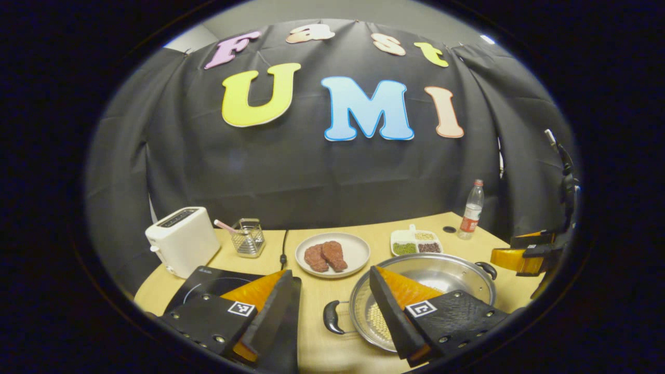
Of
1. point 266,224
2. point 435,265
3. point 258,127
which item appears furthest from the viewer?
point 266,224

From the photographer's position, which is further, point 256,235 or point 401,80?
point 401,80

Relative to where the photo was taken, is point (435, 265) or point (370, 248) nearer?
point (435, 265)

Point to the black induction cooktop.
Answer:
[208,284]

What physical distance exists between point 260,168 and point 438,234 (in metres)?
0.737

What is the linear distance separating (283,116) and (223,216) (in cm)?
55.1

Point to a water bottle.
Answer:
(472, 210)

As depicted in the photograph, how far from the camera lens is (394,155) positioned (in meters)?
0.648

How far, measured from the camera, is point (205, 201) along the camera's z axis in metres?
0.593

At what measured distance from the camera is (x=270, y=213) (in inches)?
25.83

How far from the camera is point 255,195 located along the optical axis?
626mm

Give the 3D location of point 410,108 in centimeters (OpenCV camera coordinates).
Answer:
(34.3, -41.2, 59.6)

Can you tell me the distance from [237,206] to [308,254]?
1.310 ft

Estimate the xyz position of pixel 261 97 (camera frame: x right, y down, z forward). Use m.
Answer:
(-0.290, -0.427, 0.530)

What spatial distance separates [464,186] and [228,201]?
3.827 feet

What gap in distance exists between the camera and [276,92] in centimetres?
52.7

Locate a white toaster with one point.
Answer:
(183,240)

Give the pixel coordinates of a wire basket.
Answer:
(247, 237)

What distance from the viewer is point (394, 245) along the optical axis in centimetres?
46.4

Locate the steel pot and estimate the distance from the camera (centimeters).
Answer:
(447, 271), 26.8 centimeters

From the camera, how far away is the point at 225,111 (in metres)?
0.515

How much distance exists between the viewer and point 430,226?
58.7 centimetres
